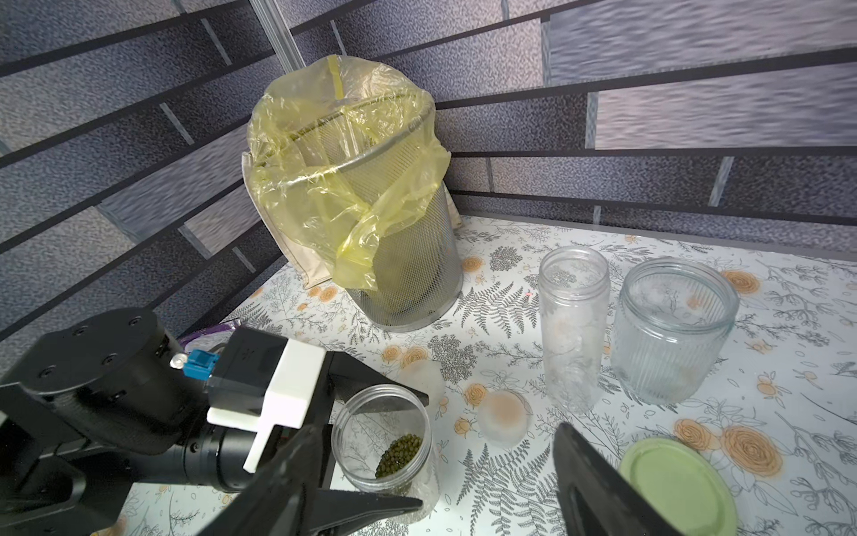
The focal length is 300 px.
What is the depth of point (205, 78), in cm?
57.8
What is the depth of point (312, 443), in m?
0.095
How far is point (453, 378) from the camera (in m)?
0.403
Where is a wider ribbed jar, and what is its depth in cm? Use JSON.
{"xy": [676, 309], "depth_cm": 24.9}
